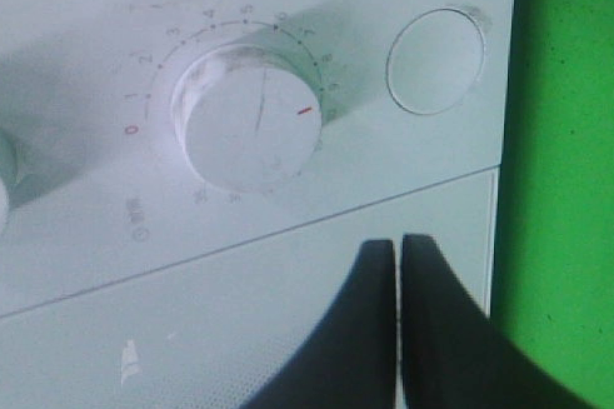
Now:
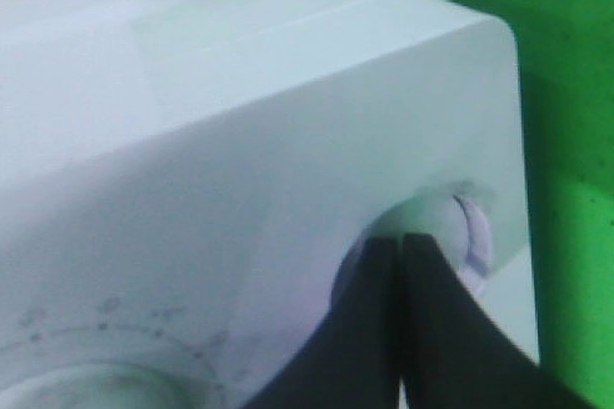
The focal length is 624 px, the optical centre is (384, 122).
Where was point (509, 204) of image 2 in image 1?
[499, 30]
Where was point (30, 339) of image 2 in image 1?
[243, 21]
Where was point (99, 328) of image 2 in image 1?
[274, 28]
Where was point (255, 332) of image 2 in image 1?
[346, 61]
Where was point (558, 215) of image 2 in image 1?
[529, 63]
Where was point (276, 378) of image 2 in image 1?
on the gripper
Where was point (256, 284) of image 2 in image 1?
[353, 31]
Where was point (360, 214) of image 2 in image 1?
[414, 7]
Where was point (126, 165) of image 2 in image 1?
out of view
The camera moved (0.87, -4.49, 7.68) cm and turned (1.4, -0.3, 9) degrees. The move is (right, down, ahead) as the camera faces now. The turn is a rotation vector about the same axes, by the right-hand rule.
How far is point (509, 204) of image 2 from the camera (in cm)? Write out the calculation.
Same point in image 1: (499, 30)
Lens distortion: small
Without the rotation = (499, 30) rotated by (-1.4, 0.3, -9) degrees = (487, 28)
Disparity in y = 28 − 204 = -176 px
Pixels from centre = 28 − 122 = -94 px
Depth = (focal length × move down − pixels from centre × move ahead) / disparity = (624 × (-4.49) − (-94) × 7.68) / (-176) = (-2801.76 − (-721.92)) / (-176) = -2079.84 / (-176) = 11.8 cm
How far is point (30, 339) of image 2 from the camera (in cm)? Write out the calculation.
Same point in image 1: (243, 21)
Lens distortion: small
Without the rotation = (243, 21) rotated by (-1.4, 0.3, -9) degrees = (234, 60)
Disparity in y = 60 − 339 = -279 px
Pixels from centre = 60 − 122 = -62 px
Depth = (focal length × move down − pixels from centre × move ahead) / disparity = (624 × (-4.49) − (-62) × 7.68) / (-279) = (-2801.76 − (-476.16)) / (-279) = -2325.6 / (-279) = 8.3 cm
